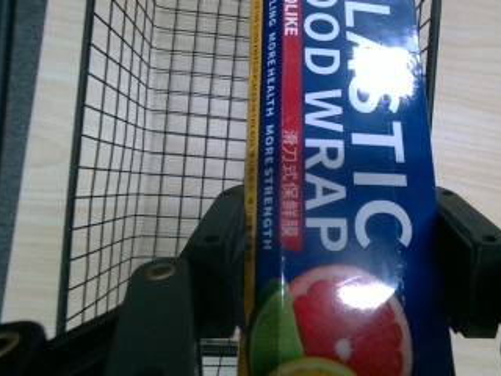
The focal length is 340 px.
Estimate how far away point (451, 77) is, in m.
0.236
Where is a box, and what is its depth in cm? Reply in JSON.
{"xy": [345, 317], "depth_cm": 7.7}
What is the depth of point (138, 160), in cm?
20.9
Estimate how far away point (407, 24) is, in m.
0.102
